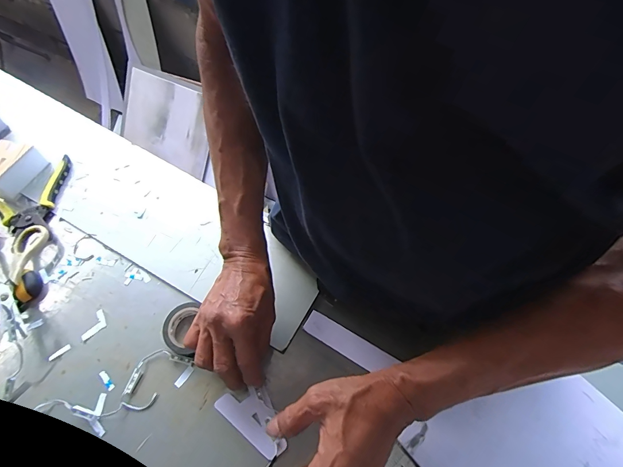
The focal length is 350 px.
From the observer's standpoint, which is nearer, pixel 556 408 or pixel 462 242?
pixel 462 242

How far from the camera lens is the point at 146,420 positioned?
370 mm

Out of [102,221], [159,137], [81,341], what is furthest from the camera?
[159,137]

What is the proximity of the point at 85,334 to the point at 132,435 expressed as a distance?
0.450ft

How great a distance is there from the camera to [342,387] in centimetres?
31.0

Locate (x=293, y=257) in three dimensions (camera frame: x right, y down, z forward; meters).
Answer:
(-0.025, 0.032, 0.476)

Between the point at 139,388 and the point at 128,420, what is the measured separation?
3.3 centimetres

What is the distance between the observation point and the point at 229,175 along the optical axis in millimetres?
376

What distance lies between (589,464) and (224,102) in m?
0.500

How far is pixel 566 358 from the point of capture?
0.899 feet

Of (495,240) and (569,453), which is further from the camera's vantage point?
(569,453)

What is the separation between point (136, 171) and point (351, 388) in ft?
1.506

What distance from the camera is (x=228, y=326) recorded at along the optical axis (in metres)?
0.342

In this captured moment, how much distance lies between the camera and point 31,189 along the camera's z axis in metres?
0.534

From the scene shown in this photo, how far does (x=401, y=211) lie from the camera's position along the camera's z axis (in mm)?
252

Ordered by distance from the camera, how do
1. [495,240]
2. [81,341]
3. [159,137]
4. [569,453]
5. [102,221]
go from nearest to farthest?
[495,240], [569,453], [81,341], [102,221], [159,137]

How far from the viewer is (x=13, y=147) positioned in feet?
1.692

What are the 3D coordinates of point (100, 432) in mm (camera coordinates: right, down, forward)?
(-227, 214, 361)

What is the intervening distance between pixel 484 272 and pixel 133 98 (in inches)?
62.21

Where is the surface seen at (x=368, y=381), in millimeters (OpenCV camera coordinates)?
(48, 127, 311)

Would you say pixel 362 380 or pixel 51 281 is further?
pixel 51 281

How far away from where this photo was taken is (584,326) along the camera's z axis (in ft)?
0.895

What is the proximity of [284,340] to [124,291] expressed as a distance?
8.74 inches
